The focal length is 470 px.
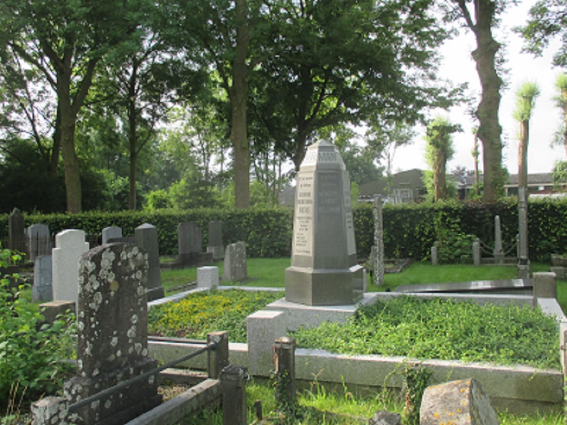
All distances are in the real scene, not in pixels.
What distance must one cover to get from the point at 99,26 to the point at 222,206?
18.9 meters

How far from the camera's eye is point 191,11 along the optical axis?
1918cm

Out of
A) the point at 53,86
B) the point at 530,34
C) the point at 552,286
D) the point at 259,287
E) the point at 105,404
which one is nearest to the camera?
the point at 105,404

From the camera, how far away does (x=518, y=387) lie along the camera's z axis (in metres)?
4.44

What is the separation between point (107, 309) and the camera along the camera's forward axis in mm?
3675

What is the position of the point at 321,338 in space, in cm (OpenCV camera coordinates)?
(45, 150, 562)

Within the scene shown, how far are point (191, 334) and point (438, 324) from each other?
3.27 m

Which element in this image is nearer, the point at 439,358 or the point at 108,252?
the point at 108,252

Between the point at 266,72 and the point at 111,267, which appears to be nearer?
the point at 111,267

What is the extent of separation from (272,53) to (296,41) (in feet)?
4.14

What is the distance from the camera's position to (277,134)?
27.0 meters

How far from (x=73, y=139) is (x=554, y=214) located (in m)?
20.6

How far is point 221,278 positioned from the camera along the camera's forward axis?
12.9 metres

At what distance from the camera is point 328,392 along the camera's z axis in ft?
16.4

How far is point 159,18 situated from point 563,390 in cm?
1820

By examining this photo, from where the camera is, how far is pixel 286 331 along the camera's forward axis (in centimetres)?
602

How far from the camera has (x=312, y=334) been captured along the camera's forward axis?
580 centimetres

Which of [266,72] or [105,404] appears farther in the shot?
[266,72]

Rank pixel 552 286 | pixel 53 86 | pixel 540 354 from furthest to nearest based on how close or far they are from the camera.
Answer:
pixel 53 86 > pixel 552 286 > pixel 540 354

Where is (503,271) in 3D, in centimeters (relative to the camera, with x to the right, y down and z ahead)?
(608, 162, 1310)

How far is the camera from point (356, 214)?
59.0 ft

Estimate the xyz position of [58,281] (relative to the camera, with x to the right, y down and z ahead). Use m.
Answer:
(-3.77, 1.17, 7.92)

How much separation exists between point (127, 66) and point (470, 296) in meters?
24.1
